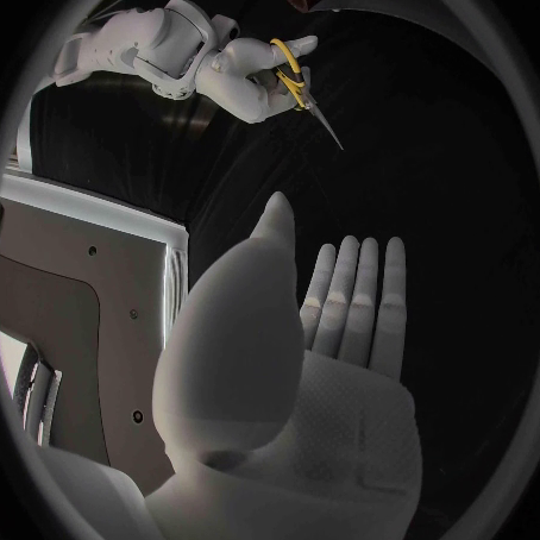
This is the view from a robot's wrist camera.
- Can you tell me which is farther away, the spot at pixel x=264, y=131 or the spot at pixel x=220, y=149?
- the spot at pixel x=220, y=149
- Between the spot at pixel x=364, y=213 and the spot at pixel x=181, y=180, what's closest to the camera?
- the spot at pixel x=364, y=213
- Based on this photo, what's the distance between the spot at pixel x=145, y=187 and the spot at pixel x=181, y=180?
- ~32.9 cm
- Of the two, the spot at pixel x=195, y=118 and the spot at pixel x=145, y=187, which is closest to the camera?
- the spot at pixel x=195, y=118
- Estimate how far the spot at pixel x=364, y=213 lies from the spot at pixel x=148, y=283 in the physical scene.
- ~144.2 cm
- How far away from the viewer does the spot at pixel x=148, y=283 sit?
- ~109.2 cm
